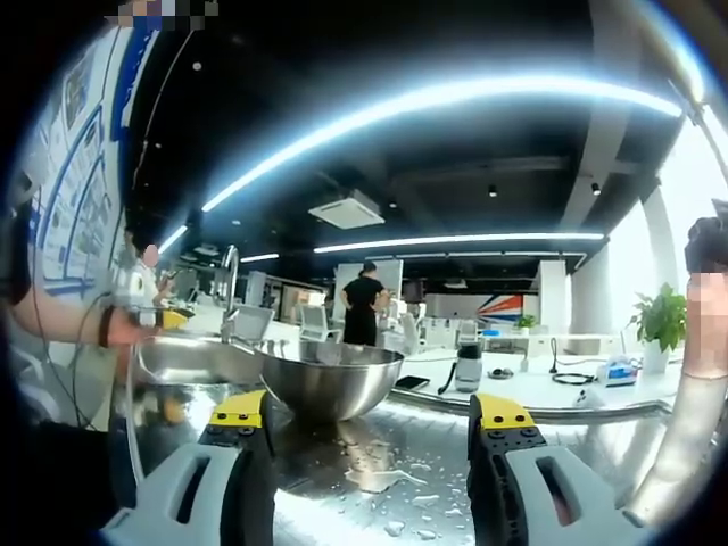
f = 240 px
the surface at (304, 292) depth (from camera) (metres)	5.0
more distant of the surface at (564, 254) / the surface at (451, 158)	surface at (564, 254)
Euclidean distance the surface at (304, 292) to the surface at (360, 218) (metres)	2.3
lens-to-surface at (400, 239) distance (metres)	4.2
